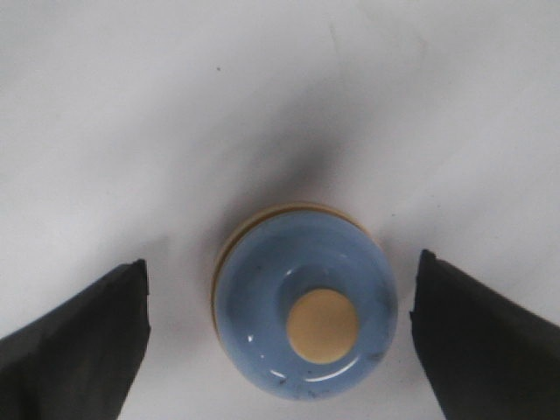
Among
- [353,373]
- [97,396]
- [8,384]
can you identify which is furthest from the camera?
[353,373]

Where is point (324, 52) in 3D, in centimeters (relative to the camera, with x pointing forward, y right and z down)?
(16.0, 1.6, -5.1)

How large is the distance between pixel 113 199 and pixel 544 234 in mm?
163

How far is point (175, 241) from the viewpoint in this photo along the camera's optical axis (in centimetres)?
15.3

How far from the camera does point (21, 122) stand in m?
0.148

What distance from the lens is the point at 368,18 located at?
163 mm

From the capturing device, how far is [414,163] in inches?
6.43

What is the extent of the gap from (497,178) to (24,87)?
175mm

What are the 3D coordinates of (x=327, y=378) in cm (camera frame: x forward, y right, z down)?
(11.7, 1.3, 5.1)

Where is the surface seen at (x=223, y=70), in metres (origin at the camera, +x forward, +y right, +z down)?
(0.156, -0.021, -0.044)

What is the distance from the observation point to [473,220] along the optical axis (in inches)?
6.51

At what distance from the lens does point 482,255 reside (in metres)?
0.165

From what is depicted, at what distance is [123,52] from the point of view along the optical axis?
15.2 centimetres

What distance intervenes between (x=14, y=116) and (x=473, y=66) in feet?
0.551

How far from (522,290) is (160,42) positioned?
16.4cm

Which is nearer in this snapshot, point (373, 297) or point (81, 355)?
point (81, 355)

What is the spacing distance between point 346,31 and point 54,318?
5.29 inches

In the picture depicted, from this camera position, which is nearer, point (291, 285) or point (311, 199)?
point (291, 285)

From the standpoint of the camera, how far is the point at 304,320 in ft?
0.386

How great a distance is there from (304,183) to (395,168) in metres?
0.035

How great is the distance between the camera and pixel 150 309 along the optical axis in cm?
15.1

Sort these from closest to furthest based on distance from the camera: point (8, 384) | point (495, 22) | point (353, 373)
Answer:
1. point (8, 384)
2. point (353, 373)
3. point (495, 22)

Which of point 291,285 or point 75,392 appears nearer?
point 75,392
